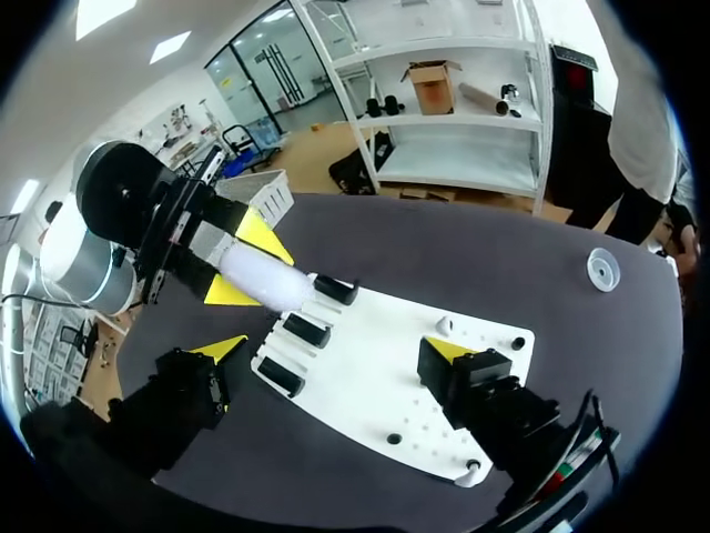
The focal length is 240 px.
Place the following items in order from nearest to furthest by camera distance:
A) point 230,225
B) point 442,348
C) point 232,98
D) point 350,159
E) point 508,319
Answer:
point 442,348
point 230,225
point 508,319
point 350,159
point 232,98

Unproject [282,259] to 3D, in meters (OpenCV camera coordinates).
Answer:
(-0.037, 0.000, 0.143)

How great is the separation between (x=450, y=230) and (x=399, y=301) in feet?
0.428

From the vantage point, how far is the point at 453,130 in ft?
4.690

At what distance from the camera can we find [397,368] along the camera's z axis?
21.0cm

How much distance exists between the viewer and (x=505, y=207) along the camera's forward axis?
115.4 centimetres

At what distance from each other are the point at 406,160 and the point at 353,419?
1.677m

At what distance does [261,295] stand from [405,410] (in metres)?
0.170

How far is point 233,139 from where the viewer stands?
3.209 metres

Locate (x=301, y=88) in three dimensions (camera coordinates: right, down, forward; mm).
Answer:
(-614, -2603, 2845)

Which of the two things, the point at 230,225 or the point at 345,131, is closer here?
the point at 230,225

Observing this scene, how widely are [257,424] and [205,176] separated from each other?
0.270 meters

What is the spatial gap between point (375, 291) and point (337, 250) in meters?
0.098

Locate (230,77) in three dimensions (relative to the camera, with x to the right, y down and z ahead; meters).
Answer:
(-1.963, -3.214, 2.850)

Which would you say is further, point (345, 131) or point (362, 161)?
point (345, 131)

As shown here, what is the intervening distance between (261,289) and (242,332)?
0.243 metres

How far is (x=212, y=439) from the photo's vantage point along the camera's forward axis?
8.34 inches

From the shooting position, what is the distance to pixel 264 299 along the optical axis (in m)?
0.118

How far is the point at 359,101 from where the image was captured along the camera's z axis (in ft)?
8.911

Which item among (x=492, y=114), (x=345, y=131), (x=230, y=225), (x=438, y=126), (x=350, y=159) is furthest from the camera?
(x=345, y=131)

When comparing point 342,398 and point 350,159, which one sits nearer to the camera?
point 342,398

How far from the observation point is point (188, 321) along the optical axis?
1.234ft

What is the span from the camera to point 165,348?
351mm
